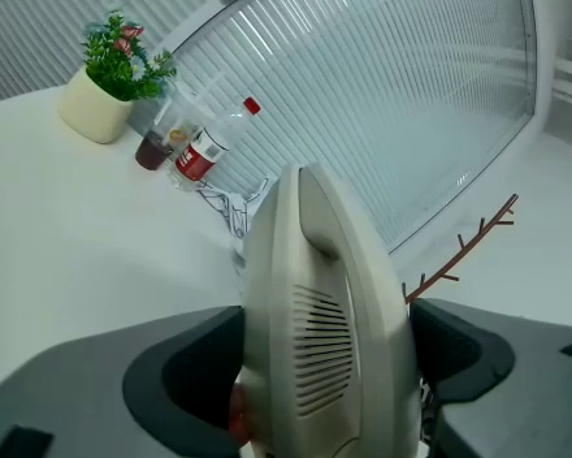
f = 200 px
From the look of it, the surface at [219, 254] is 362 mm from the camera.
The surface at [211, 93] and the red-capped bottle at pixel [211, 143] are 142 mm apart.
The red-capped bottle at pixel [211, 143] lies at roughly 335 mm from the camera.
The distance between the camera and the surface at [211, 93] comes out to 365 mm.
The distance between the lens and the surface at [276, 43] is 316 mm.
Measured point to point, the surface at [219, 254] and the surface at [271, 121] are 314 mm apart.
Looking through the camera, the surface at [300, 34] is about 307 mm away.
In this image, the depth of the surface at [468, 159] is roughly 620 mm.
